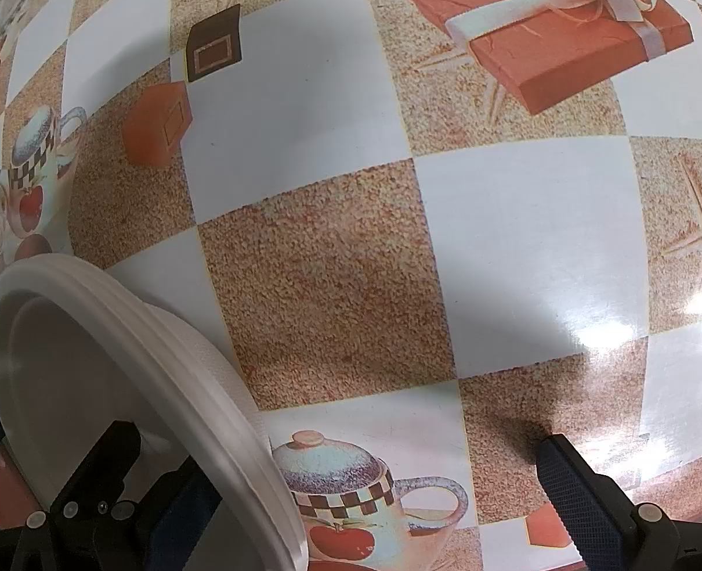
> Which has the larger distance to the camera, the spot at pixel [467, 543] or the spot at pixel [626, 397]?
The spot at pixel [467, 543]
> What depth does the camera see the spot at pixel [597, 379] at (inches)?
4.0 inches
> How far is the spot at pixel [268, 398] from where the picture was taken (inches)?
4.9 inches
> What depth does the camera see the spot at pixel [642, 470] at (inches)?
4.1 inches
